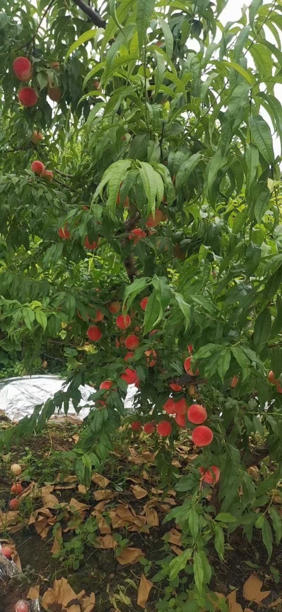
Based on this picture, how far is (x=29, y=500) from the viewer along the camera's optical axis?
2.07 metres

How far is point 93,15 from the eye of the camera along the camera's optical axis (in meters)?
1.37

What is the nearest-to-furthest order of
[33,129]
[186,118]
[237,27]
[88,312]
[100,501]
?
1. [237,27]
2. [186,118]
3. [88,312]
4. [33,129]
5. [100,501]

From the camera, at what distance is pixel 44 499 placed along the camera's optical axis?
216cm

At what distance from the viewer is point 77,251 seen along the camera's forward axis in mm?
1353

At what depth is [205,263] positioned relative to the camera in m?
1.17

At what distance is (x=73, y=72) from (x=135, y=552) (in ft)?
6.00

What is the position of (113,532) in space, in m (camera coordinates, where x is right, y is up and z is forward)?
(-0.12, -1.00, 1.94)

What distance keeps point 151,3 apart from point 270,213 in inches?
27.1

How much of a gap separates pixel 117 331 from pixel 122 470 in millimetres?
1092

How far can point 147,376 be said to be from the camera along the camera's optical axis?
57.2 inches

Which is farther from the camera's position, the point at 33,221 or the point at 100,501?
the point at 100,501

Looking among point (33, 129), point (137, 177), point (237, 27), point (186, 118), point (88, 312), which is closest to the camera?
point (137, 177)

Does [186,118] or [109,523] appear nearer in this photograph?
[186,118]

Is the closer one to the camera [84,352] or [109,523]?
[109,523]

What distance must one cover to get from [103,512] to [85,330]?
939 mm

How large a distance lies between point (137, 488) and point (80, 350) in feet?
2.50

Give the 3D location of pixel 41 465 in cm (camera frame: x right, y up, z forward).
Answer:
(-56, -90, 248)

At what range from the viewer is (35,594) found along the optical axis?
1.60 m

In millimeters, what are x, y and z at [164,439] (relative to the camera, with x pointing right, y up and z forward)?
(107, -607, 1996)

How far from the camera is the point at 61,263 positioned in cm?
168

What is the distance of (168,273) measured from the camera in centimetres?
167

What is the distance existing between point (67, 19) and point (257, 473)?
2018 millimetres
